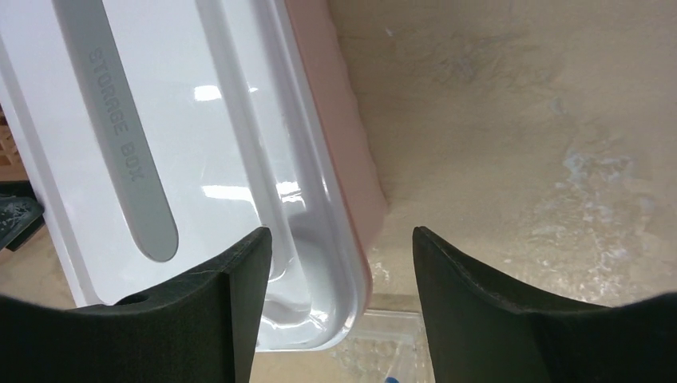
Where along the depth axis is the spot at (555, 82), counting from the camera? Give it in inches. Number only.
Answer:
9.5
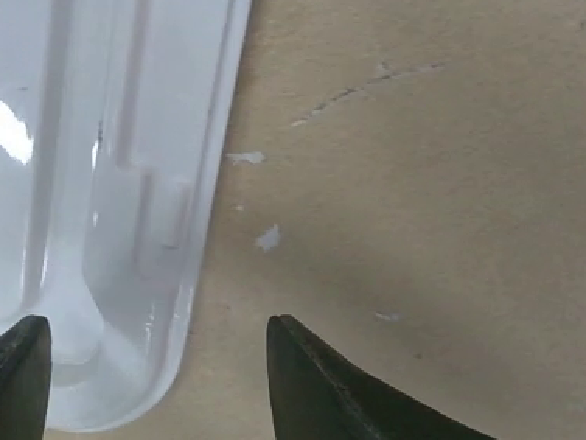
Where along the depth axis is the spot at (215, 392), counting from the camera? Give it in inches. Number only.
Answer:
7.4
